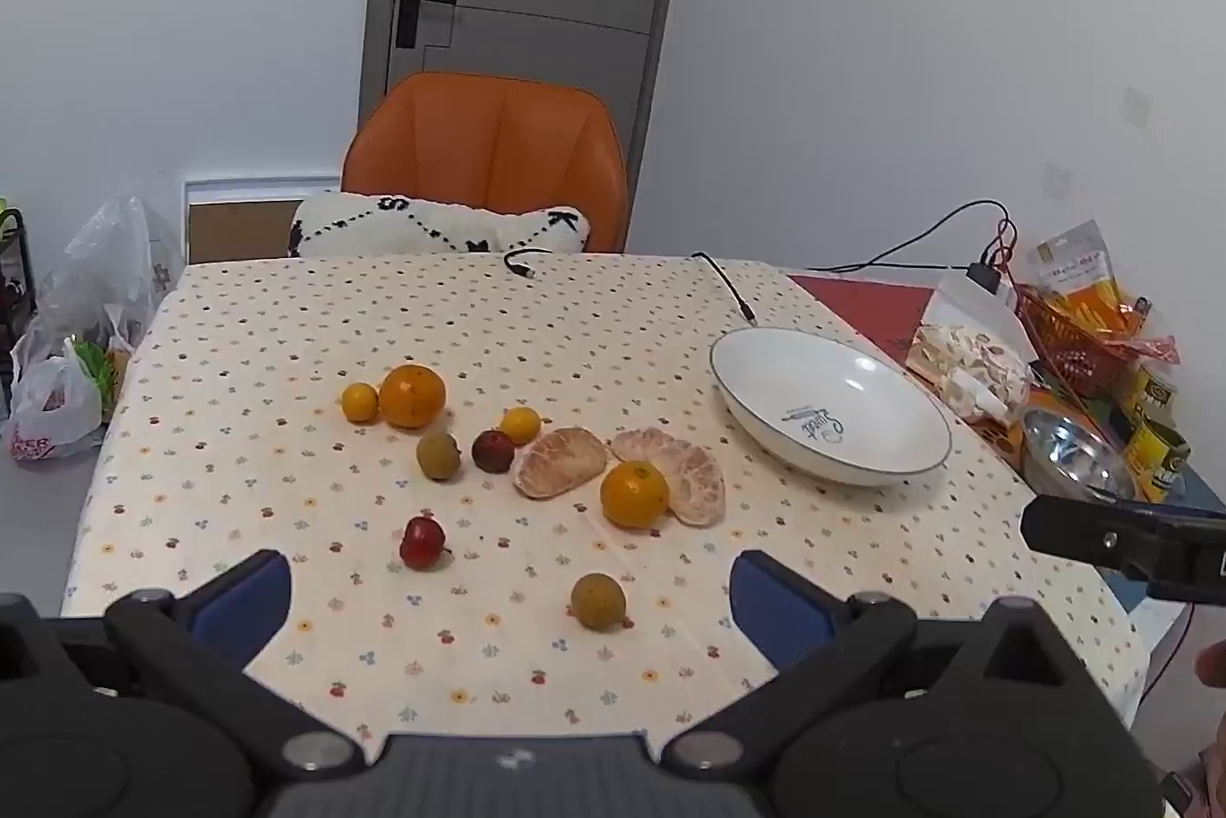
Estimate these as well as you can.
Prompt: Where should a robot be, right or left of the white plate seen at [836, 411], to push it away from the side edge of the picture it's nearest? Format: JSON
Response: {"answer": "right"}

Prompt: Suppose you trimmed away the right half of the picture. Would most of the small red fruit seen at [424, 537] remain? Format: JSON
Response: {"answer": "yes"}

